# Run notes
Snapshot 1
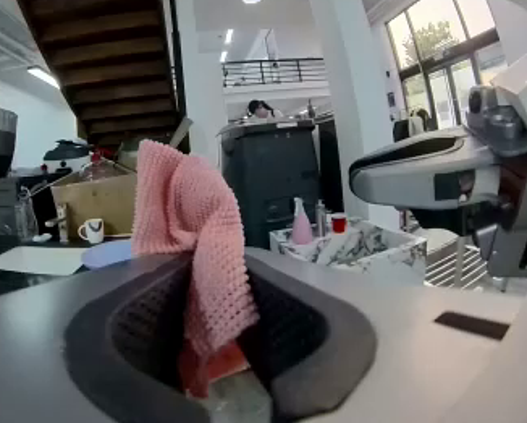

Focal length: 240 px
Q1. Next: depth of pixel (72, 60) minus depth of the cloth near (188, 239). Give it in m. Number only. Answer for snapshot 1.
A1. 1.46

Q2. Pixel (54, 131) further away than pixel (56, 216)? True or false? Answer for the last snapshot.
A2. true

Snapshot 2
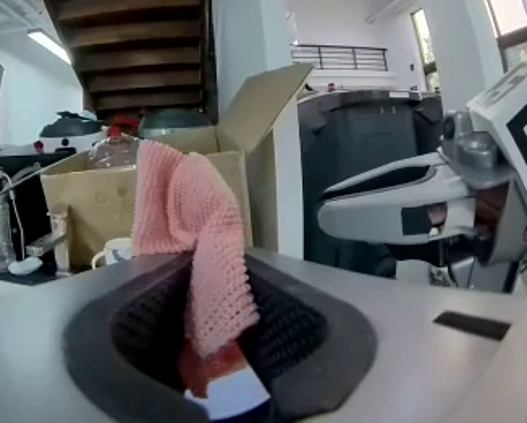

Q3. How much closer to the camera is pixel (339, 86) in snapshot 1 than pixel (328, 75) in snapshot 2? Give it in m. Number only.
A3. 2.28

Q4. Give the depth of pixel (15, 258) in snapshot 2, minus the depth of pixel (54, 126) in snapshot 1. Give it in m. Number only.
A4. -2.61

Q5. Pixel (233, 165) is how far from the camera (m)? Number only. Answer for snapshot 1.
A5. 1.40

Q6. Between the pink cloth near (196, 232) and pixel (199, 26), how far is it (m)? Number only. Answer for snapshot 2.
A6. 2.14

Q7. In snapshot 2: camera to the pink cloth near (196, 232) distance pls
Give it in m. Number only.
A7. 0.11

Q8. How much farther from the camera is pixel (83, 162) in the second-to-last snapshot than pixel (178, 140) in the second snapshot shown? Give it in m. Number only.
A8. 0.68

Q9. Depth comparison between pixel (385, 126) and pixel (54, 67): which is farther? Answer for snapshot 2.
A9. pixel (54, 67)

